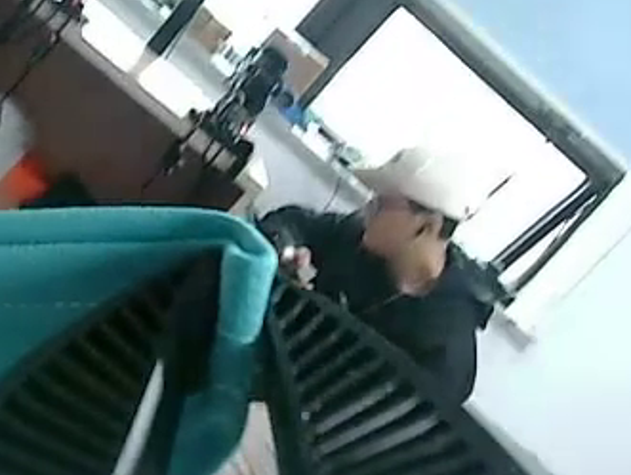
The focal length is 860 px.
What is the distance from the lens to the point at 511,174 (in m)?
2.26

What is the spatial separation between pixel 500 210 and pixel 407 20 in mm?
555

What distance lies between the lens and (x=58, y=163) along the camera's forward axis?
139.7cm

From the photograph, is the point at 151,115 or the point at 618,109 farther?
the point at 618,109

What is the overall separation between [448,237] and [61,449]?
171.3 centimetres

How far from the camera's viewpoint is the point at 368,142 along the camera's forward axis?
2.26 metres

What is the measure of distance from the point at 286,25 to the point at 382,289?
2.727 ft

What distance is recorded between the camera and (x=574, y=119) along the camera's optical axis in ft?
7.08

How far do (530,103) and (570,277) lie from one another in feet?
1.52

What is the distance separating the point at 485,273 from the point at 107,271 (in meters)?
1.95

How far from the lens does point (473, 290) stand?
177.8cm

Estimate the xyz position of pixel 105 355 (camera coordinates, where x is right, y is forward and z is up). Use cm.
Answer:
(-2.6, 10.8, -1.5)

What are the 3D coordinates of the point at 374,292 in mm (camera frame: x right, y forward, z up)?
(118, 1753, -110)

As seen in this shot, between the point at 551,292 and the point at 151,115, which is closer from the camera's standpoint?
the point at 151,115

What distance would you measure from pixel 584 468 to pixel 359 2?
4.415 feet

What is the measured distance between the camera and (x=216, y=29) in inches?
81.26

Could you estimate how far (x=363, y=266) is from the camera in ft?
5.79

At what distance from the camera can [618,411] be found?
7.622ft

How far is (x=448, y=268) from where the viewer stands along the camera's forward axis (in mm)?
1776

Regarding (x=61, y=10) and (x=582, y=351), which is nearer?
(x=61, y=10)

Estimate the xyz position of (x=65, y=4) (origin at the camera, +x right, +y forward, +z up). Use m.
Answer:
(-0.385, 1.286, 0.358)
